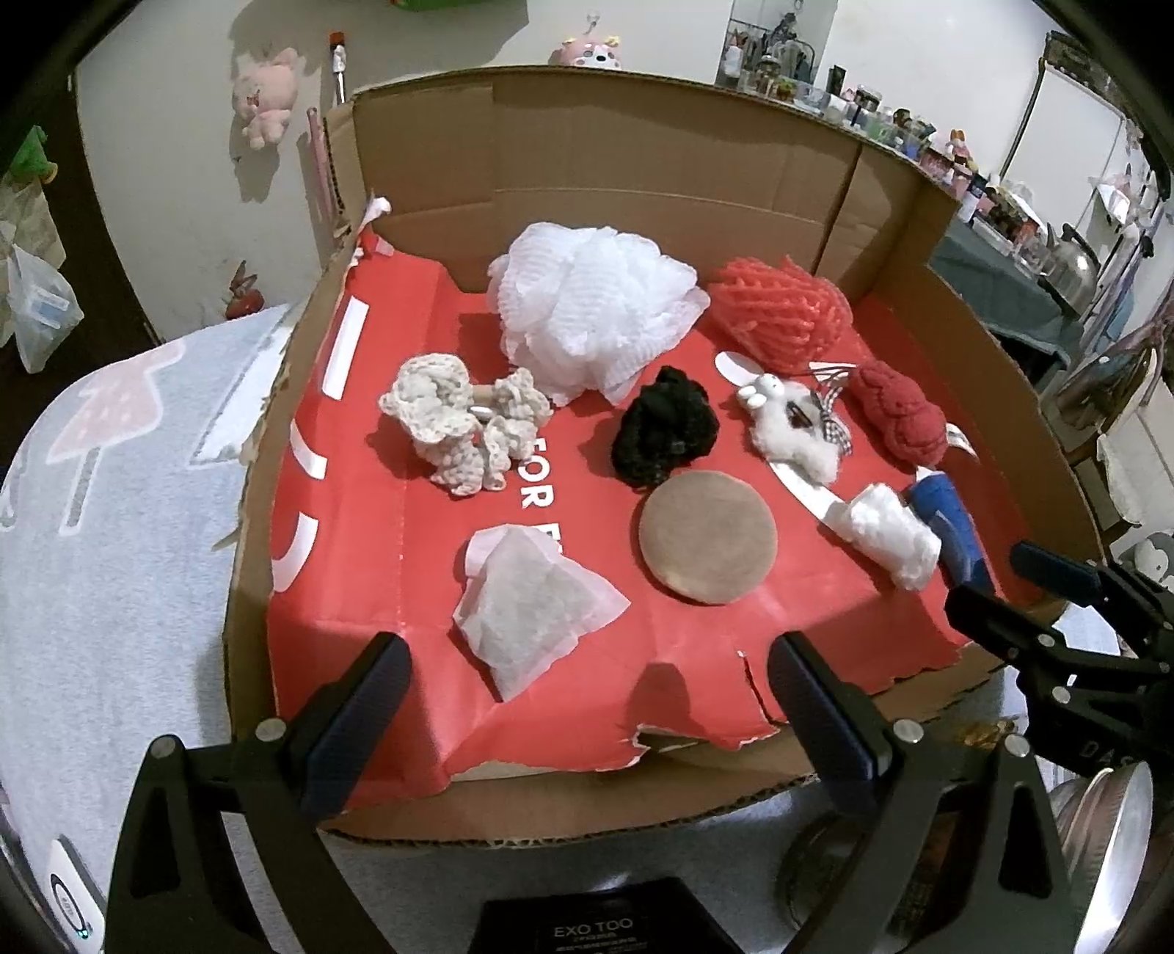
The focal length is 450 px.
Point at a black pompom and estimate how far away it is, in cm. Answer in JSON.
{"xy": [670, 422], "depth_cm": 16.0}
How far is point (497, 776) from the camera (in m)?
0.121
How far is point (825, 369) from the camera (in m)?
0.236
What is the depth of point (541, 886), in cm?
10.7
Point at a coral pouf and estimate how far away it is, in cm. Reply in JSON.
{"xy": [784, 312], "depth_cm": 20.0}
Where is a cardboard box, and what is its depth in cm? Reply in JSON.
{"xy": [475, 157], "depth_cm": 16.7}
